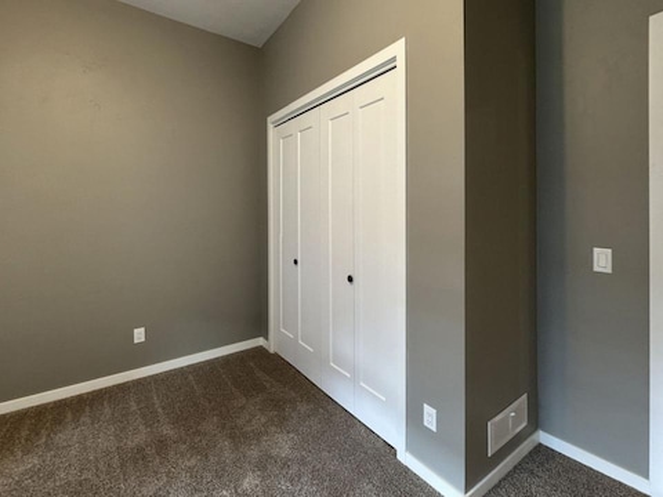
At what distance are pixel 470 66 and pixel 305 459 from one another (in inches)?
79.7

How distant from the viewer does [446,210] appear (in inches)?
58.1

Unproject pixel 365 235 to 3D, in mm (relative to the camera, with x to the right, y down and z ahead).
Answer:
(204, -78, 1998)

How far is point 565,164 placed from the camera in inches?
66.2

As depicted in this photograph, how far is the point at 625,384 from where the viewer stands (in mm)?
1538

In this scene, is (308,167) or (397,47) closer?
(397,47)

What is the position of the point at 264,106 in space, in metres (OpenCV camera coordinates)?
(-0.60, -1.29, 3.12)

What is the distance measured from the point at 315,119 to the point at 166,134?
127 cm

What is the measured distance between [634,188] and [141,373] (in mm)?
3405

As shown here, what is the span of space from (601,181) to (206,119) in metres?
2.85

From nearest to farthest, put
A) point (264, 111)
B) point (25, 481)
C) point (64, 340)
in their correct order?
point (25, 481)
point (64, 340)
point (264, 111)

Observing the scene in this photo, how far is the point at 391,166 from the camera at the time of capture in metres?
1.77

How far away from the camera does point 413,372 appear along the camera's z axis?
1.69 meters

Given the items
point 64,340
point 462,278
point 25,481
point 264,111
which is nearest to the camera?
point 462,278

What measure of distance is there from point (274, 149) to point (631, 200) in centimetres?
248

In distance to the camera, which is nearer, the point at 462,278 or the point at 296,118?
the point at 462,278

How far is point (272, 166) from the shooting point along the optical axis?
302 centimetres

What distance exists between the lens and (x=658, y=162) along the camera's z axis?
1393mm

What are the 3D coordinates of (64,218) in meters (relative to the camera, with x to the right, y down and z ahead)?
(-1.87, -0.21, 2.45)

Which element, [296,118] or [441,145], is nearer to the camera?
[441,145]

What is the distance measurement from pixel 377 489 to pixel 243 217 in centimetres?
240

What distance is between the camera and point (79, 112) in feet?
8.08

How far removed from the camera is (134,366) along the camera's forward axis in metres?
2.76
